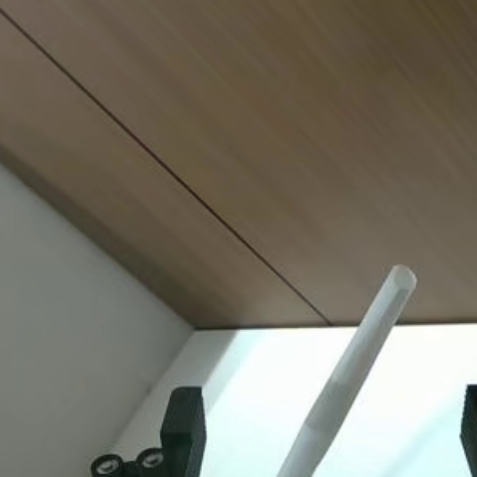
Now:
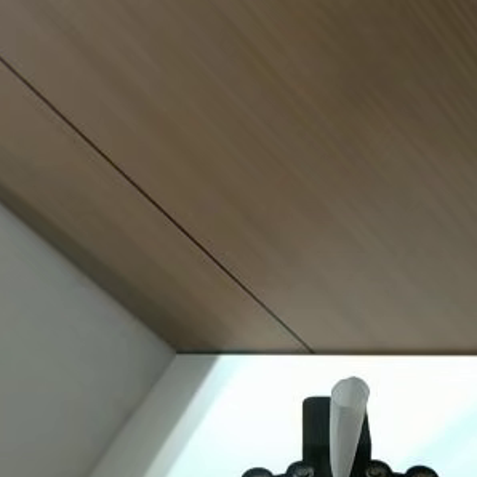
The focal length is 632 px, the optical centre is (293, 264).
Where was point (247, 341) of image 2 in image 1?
[266, 316]
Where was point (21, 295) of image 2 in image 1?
[43, 272]
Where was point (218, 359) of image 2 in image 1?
[237, 334]
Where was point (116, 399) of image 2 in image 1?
[136, 374]
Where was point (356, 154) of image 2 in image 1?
[379, 123]
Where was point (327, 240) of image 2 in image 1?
[348, 211]
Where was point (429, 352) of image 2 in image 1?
[447, 322]
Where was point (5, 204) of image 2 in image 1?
[27, 183]
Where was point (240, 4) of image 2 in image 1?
out of view
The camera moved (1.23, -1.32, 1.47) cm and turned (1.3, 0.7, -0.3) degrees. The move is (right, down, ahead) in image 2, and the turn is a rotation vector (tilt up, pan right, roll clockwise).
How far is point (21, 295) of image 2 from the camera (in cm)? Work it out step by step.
In image 1: (43, 272)
Lens distortion: small
Without the rotation = (43, 272) rotated by (-1.3, -0.7, 0.3) degrees = (34, 285)
Disparity in x = 34 - 21 = 13 px
Pixels from centre = 34 - 293 = -259 px
Depth = (focal length · move right - pixels from centre · move ahead) / disparity = (632 · 1.23 - (-259) · 1.47) / 13 = (777.36 - (-380.73)) / 13 = 1158.09 / 13 = 89.1 cm
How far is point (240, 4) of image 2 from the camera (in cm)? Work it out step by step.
In image 1: out of view, so can't triangulate
Depth ≈ 36.5 cm
